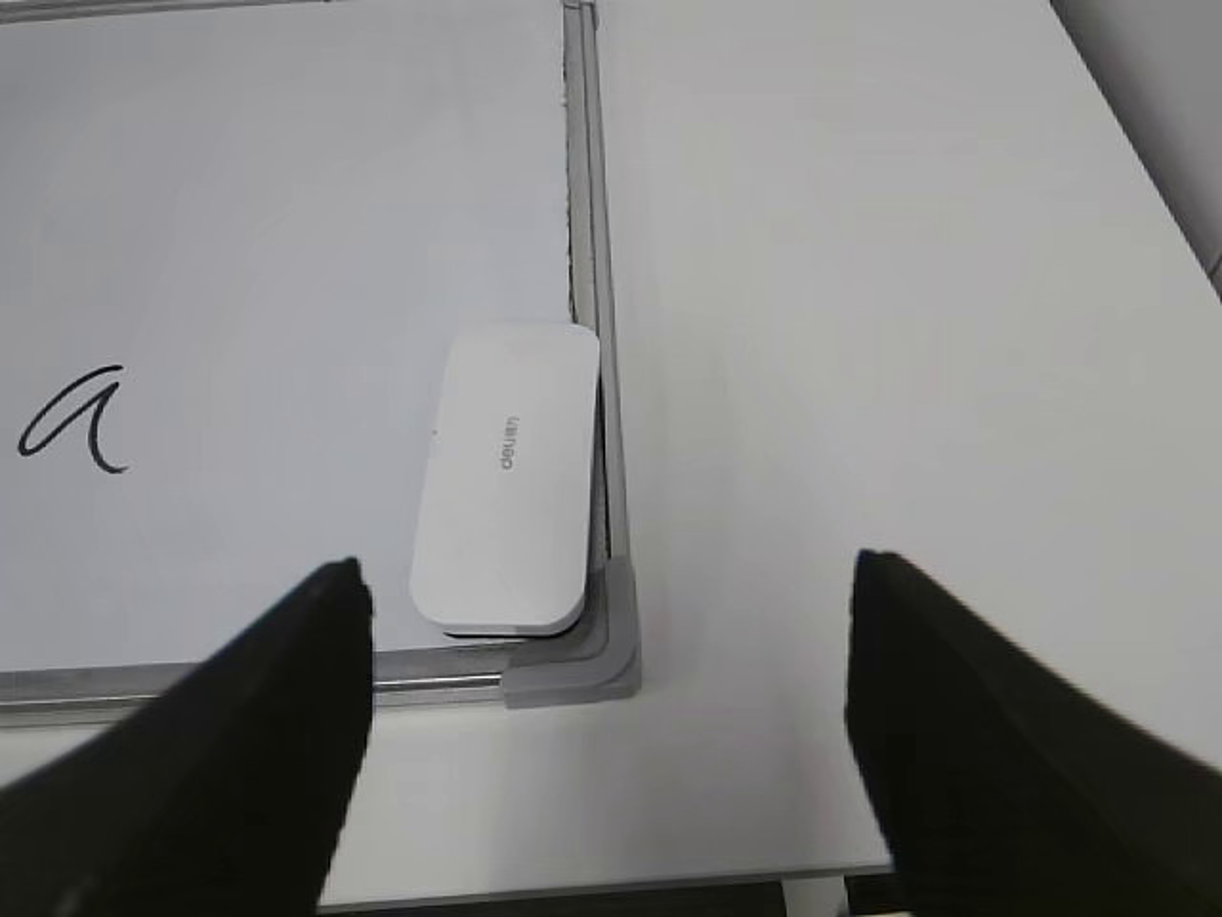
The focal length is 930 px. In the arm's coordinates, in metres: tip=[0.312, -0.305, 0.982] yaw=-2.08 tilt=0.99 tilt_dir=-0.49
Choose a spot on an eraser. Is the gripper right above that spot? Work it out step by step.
Eraser: pixel (506, 478)
Where the gripper would land: (609, 862)
Offset right in the picture: about -0.037 m
Offset up in the picture: about 0.125 m
Picture right, in the arm's axes = (cos(yaw), sin(yaw)) = (cos(-2.08), sin(-2.08)) = (-0.487, -0.873)
Picture up, in the arm's axes = (-sin(yaw), cos(yaw)) = (0.873, -0.487)
Move = offset right * picture right + offset up * picture up = -0.037 * (-0.487, -0.873) + 0.125 * (0.873, -0.487) = (0.127, -0.029) m
Goal = tip + move = (0.312, -0.305) + (0.127, -0.029) = (0.439, -0.334) m
Distance to move = sqrt(0.127^2 + (-0.029)^2) = 0.130 m
Lined up (within 0.02 m)? 0.130 >= 0.02, so no
